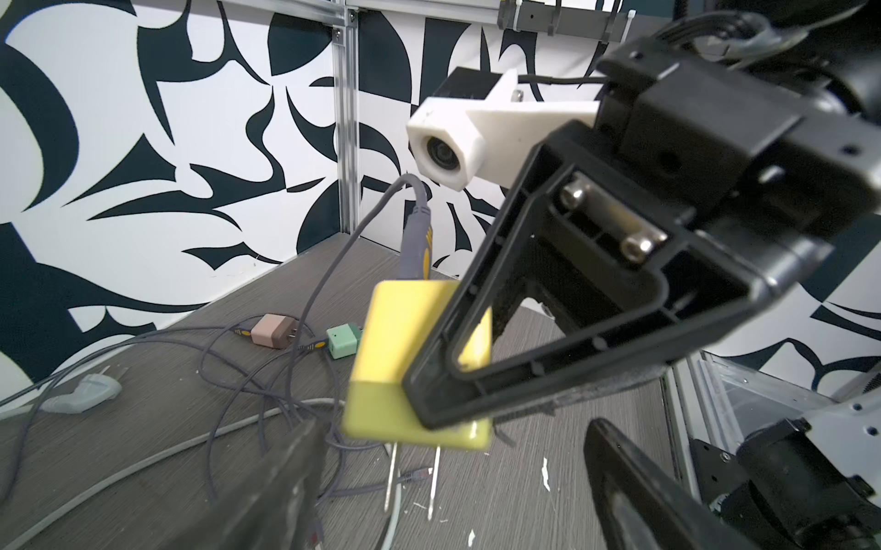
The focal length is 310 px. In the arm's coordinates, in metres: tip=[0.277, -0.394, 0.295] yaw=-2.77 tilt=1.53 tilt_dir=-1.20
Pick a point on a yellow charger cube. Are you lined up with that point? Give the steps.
Yellow charger cube: at (396, 342)
Going straight down, the gripper lands at: (448, 438)
Gap right in the image ≈ -0.020 m
Gap up in the image ≈ 0.017 m
Image right, in the arm's axes = (cos(yaw), sin(yaw)) = (cos(-2.77), sin(-2.77)) = (-0.932, -0.363)
Image up, in the arm's axes = (-sin(yaw), cos(yaw)) = (0.363, -0.932)
Move = gap right × image right + gap up × image up = -0.020 × (-0.932, -0.363) + 0.017 × (0.363, -0.932) = (0.025, -0.009) m
Target = tip + move = (0.277, -0.394) + (0.025, -0.009) = (0.302, -0.403) m
Distance to move = √(0.025² + (-0.009)²) = 0.027 m
Lined up (within 0.02 m)? 0.027 ≥ 0.02, so no
